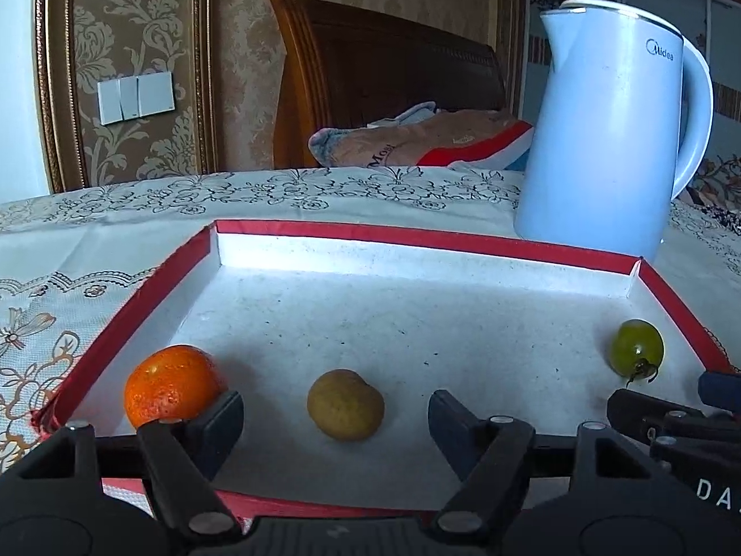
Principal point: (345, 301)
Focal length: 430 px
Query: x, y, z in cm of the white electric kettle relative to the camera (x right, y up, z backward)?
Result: (21.7, 10.4, -27.9)
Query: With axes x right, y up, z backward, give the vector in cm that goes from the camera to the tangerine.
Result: (-6.1, -3.3, -15.2)
